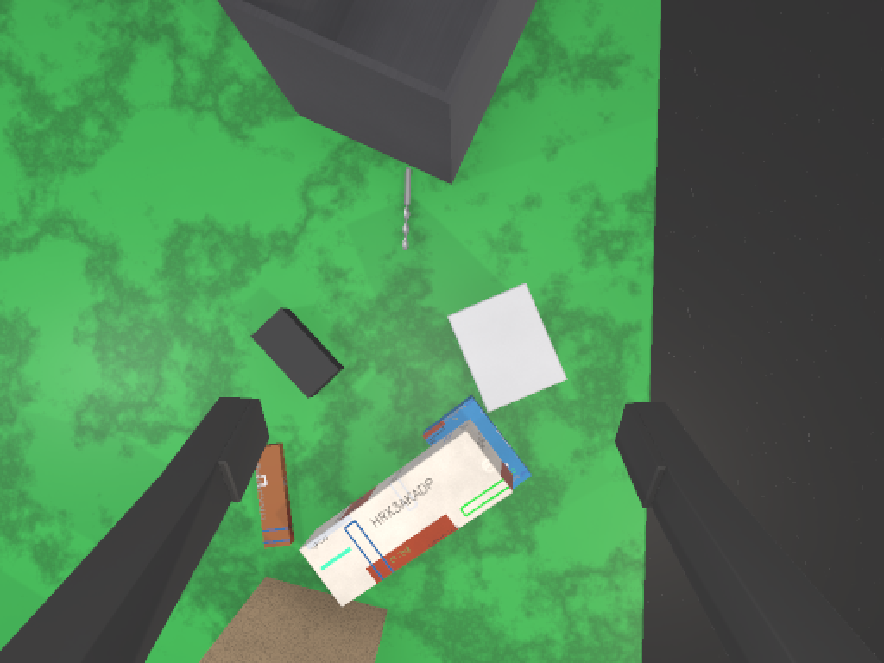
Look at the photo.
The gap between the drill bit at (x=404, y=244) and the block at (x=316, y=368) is 89 millimeters.
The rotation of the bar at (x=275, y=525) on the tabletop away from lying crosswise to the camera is 83 degrees.
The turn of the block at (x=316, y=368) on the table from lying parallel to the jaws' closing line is 46 degrees.
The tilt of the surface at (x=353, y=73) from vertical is 0 degrees.
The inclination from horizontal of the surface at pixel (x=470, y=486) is 9 degrees.
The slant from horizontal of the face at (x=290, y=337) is 1 degree.
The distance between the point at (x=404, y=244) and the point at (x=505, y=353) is 118 millimeters.
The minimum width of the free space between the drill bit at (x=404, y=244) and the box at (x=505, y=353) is 58 millimeters.
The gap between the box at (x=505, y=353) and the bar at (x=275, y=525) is 146 millimeters.
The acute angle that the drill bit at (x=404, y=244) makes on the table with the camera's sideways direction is 88 degrees.
